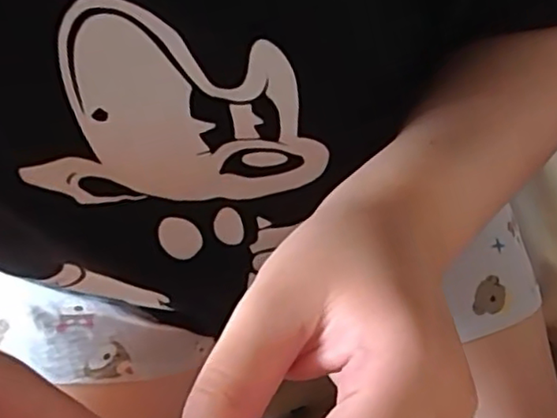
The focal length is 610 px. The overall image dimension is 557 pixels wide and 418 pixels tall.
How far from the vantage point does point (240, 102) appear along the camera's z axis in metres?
0.27

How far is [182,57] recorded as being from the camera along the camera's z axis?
0.837ft

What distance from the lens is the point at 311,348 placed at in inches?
6.93

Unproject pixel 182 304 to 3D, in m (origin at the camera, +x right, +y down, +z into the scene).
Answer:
(-0.062, 0.067, 0.433)

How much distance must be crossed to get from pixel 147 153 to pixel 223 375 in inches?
5.65

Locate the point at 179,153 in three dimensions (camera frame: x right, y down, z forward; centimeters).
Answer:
(-4.1, -2.2, 28.8)

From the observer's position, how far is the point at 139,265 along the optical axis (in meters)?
0.39

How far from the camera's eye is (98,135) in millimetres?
278

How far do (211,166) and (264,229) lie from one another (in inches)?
3.75

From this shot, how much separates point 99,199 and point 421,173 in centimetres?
15.4

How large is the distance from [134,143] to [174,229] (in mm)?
91

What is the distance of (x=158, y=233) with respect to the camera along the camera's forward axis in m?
0.36

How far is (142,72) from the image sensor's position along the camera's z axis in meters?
0.26

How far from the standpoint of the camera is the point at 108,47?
0.26 m

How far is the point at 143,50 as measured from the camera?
0.842 ft

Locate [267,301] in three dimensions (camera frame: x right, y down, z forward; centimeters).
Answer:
(-0.3, 2.8, 18.2)
